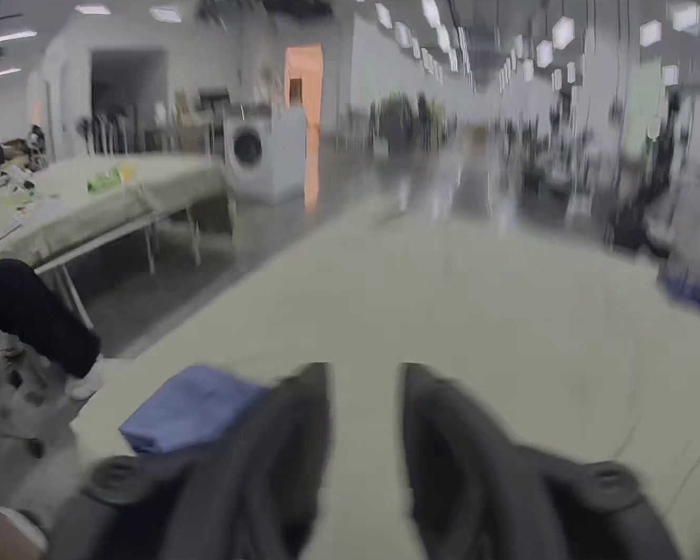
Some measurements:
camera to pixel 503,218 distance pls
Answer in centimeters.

Around 274.6cm.

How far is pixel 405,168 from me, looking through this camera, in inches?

Somewhere near 184.6in.

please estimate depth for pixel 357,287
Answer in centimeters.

I'd estimate 64.3cm.

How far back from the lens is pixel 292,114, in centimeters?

238.0cm, roughly.

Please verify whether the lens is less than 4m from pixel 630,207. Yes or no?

yes

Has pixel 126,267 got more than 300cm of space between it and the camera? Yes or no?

no

